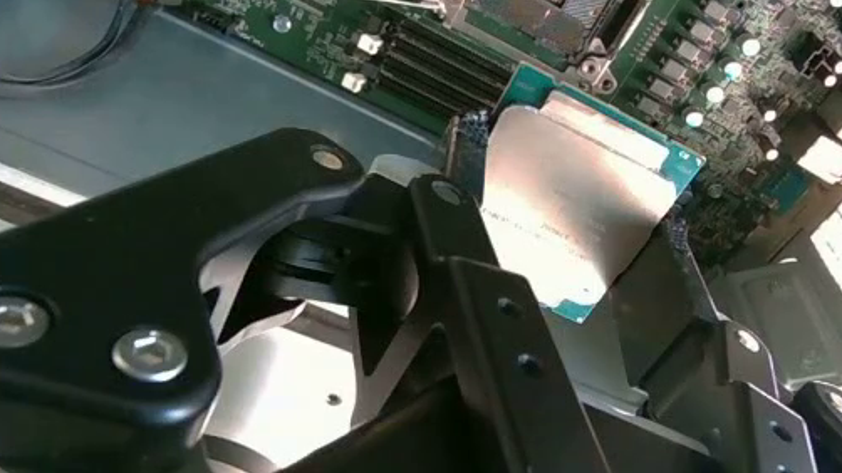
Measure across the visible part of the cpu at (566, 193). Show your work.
Actual size ≈ 4.3 cm
Opposite edges: (489, 140), (642, 246)
Apparent size = √((642 − 489)² + (246 − 140)²) = 186 px
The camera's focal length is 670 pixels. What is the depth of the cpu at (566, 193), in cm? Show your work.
Depth = focal length × actual size / apparent size = 670 × 4.3 / 186 = 15.5 cm
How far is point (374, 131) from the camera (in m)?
0.312
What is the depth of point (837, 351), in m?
0.262
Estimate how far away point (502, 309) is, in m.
0.089
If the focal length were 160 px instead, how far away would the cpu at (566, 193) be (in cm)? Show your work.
Depth = focal length × actual size / apparent size = 160 × 4.3 / 186 = 3.7 cm
